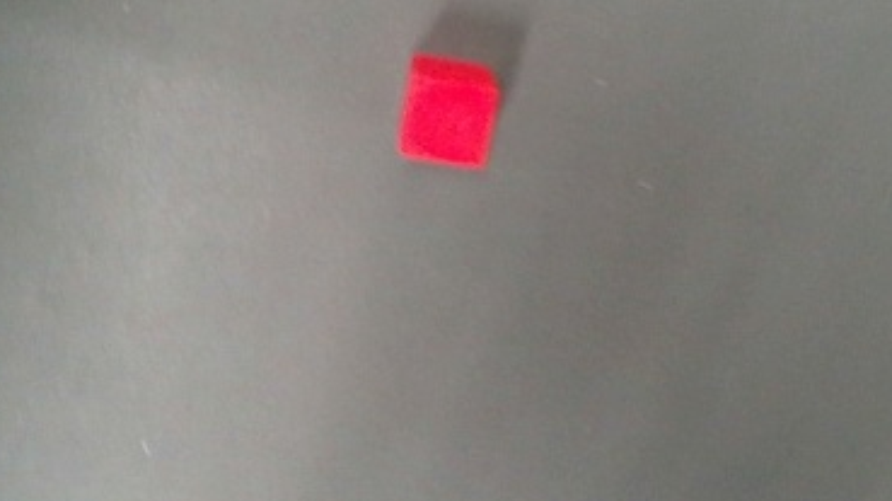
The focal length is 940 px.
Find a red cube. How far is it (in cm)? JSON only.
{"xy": [453, 95], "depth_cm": 38.1}
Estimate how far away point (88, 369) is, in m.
0.459
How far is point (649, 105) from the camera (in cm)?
41.5
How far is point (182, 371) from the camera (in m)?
0.462
